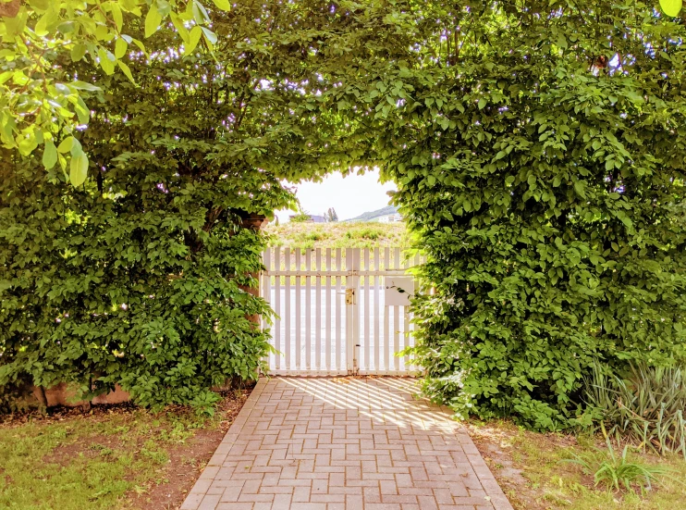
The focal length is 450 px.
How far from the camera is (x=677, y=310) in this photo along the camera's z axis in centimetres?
438

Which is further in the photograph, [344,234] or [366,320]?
[344,234]

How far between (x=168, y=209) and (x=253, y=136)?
1.18 m

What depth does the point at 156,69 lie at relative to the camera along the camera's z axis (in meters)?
4.33

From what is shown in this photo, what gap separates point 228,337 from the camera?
4750 millimetres

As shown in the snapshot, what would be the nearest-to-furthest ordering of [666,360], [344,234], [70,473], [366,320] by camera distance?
[70,473] → [666,360] → [366,320] → [344,234]

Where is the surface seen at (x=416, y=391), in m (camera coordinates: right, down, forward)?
(0.88, 1.63, 5.43)

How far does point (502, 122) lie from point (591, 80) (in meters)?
0.80

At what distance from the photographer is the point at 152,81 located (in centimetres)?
452

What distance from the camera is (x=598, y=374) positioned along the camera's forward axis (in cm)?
437

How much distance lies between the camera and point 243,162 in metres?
4.75

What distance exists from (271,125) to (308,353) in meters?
2.99

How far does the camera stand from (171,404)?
187 inches

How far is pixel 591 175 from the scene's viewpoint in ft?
14.1

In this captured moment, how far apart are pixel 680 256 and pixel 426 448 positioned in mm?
3071

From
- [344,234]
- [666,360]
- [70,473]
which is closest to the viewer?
[70,473]

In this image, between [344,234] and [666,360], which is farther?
[344,234]

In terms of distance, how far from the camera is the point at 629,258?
4.36 metres

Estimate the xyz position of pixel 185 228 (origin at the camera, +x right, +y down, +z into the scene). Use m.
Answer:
(-1.55, -0.26, 4.45)

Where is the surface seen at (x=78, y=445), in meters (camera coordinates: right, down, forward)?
(-2.40, 1.72, 4.09)

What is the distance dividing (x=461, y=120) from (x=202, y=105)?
267cm

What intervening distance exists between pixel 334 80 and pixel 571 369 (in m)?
3.67

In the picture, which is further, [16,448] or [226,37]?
[226,37]
